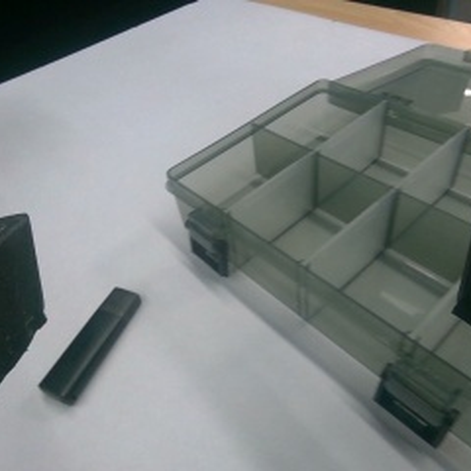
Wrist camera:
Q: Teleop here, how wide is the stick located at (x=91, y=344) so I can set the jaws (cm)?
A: 1.7 cm
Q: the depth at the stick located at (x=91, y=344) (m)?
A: 0.199 m
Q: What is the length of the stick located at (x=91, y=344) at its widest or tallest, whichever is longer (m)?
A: 0.059 m
